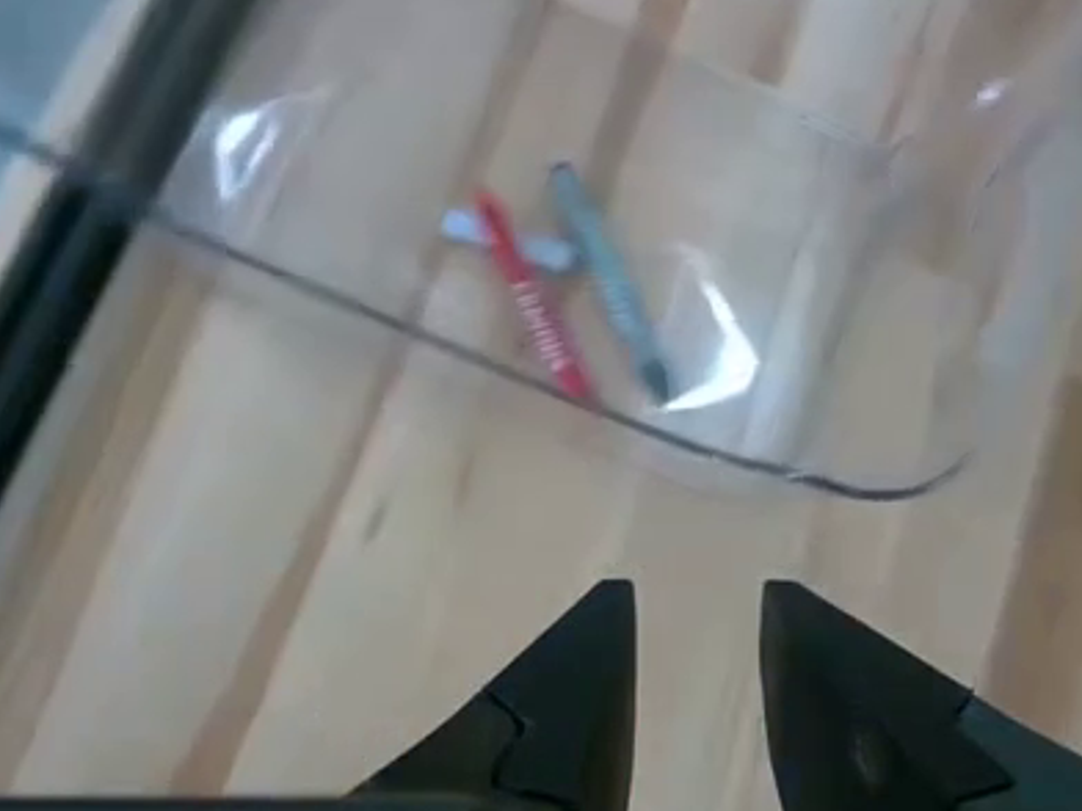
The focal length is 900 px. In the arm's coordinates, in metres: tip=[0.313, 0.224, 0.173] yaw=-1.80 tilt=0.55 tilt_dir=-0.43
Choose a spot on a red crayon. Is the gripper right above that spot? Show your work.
Red crayon: pixel (553, 340)
Going straight down, the gripper lands at: (597, 636)
Error right in the picture ≈ -0.016 m
Error up in the picture ≈ 0.098 m
Picture right, in the arm's axes = (cos(yaw), sin(yaw)) = (cos(-1.80), sin(-1.80)) = (-0.227, -0.974)
Picture up, in the arm's axes = (-sin(yaw), cos(yaw)) = (0.974, -0.227)
Move = error right × picture right + error up × picture up = -0.016 × (-0.227, -0.974) + 0.098 × (0.974, -0.227) = (0.099, -0.007) m
Target = tip + move = (0.313, 0.224) + (0.099, -0.007) = (0.412, 0.217) m
Length of the move = √(0.099² + (-0.007)²) = 0.099 m
Lined up (within 0.02 m)? 0.099 ≥ 0.02, so no
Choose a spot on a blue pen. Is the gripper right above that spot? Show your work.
Blue pen: pixel (619, 296)
Going straight down, the gripper lands at: (597, 636)
Error right in the picture ≈ 0.007 m
Error up in the picture ≈ 0.115 m
Picture right, in the arm's axes = (cos(yaw), sin(yaw)) = (cos(-1.80), sin(-1.80)) = (-0.227, -0.974)
Picture up, in the arm's axes = (-sin(yaw), cos(yaw)) = (0.974, -0.227)
Move = error right × picture right + error up × picture up = 0.007 × (-0.227, -0.974) + 0.115 × (0.974, -0.227) = (0.110, -0.033) m
Target = tip + move = (0.313, 0.224) + (0.110, -0.033) = (0.423, 0.191) m
Length of the move = √(0.110² + (-0.033)²) = 0.115 m
Lined up (within 0.02 m)? 0.115 ≥ 0.02, so no
